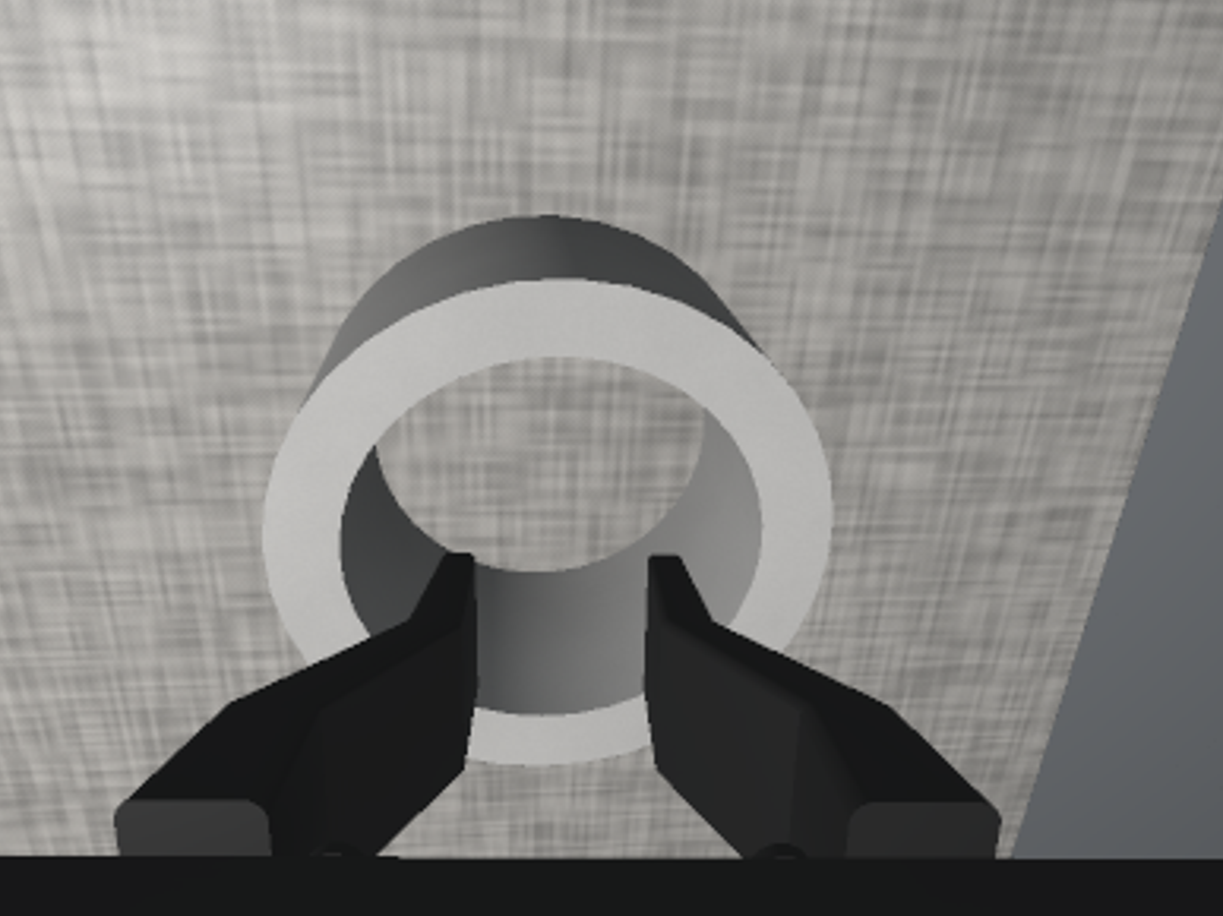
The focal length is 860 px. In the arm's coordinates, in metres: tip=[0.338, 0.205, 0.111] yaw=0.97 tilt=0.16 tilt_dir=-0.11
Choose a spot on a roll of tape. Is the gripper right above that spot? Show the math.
Roll of tape: at (567, 617)
Where the gripper would land: (537, 401)
Error right in the picture ≈ 0.006 m
Error up in the picture ≈ -0.046 m
Picture right, in the arm's axes = (cos(yaw), sin(yaw)) = (cos(0.97), sin(0.97)) = (0.565, 0.825)
Picture up, in the arm's axes = (-sin(yaw), cos(yaw)) = (-0.825, 0.565)
Move = error right * picture right + error up * picture up = 0.006 * (0.565, 0.825) + (-0.046) * (-0.825, 0.565) = (0.041, -0.021) m
New position = tip + move = (0.338, 0.205) + (0.041, -0.021) = (0.379, 0.184) m
Length of the move = sqrt(0.041^2 + (-0.021)^2) = 0.046 m
Lined up (within 0.02 m)? 0.046 >= 0.02, so no
